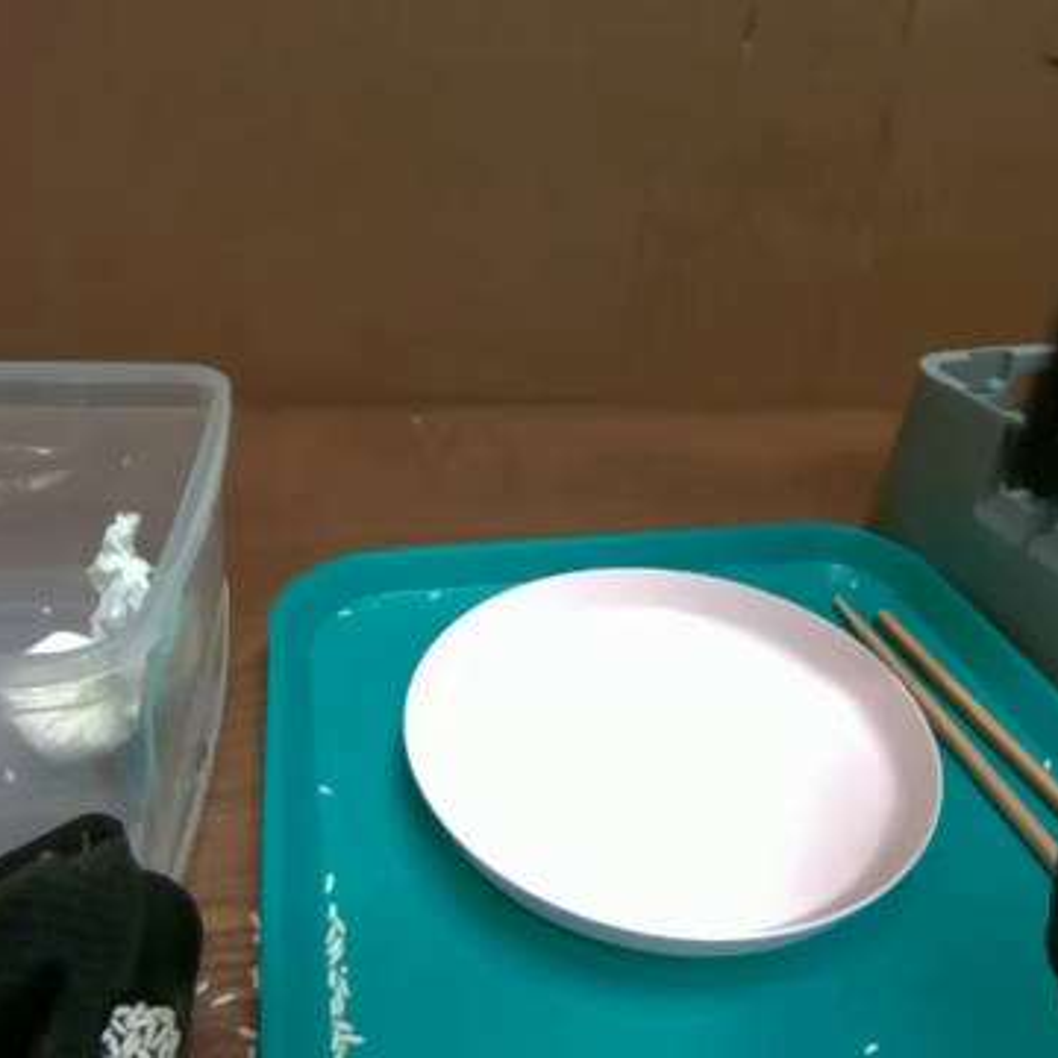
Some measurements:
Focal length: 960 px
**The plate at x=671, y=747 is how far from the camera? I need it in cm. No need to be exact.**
Around 35 centimetres.

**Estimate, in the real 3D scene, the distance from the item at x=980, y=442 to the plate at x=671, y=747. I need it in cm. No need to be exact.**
Estimated: 20 centimetres.

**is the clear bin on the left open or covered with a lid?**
it's open, with no lid on top.

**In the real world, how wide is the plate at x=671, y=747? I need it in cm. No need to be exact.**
Close to 18 centimetres.

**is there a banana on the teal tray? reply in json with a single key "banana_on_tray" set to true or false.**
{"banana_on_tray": false}

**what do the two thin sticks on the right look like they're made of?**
they look like they're made of wood.

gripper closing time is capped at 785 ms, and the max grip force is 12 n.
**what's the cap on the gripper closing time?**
785 ms

